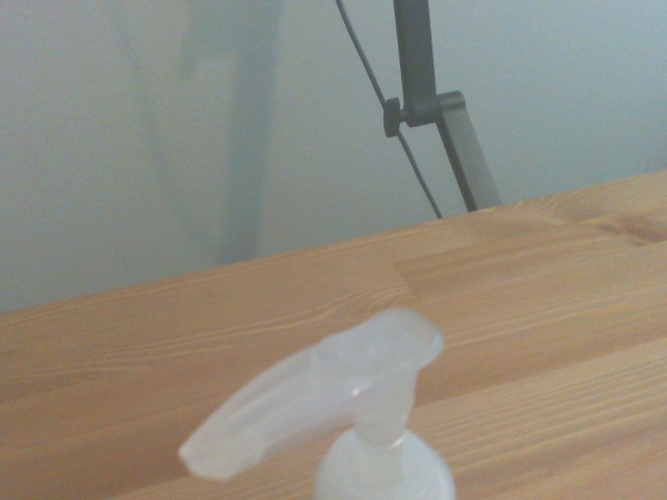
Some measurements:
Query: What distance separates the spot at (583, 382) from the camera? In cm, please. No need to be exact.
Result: Depth: 33 cm.
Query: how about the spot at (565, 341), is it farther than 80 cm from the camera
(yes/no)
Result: no
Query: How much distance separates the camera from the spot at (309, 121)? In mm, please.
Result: 721 mm.
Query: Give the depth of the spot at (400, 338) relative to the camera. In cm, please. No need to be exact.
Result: Around 36 cm.
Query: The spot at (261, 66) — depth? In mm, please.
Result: 670 mm, roughly.
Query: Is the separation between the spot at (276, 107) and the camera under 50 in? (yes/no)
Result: yes
